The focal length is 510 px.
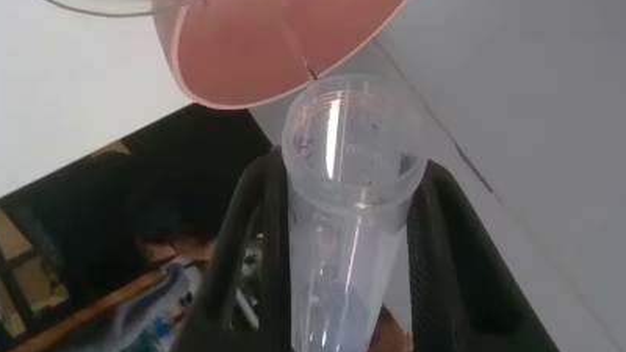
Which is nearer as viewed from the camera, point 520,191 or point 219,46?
point 219,46

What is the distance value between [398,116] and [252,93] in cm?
17.6

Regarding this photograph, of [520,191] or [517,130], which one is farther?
[520,191]

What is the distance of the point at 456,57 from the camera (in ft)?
1.26

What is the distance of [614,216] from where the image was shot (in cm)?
33.0

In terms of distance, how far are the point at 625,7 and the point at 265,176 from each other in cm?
23.7

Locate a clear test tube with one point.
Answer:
(345, 244)

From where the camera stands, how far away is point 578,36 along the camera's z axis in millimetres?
291

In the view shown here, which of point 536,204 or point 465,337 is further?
point 536,204

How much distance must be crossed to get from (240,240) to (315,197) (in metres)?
0.02

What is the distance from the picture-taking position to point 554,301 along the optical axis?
422 millimetres

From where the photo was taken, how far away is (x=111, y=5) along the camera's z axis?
0.27 m

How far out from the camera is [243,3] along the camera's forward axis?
290 mm

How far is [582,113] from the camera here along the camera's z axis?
31.3cm

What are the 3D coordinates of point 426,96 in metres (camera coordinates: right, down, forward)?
(0.097, -0.068, 0.440)

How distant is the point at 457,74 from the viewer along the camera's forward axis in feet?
1.28

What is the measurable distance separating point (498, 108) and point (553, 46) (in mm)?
72

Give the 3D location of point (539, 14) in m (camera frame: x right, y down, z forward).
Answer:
(0.134, -0.095, 0.306)
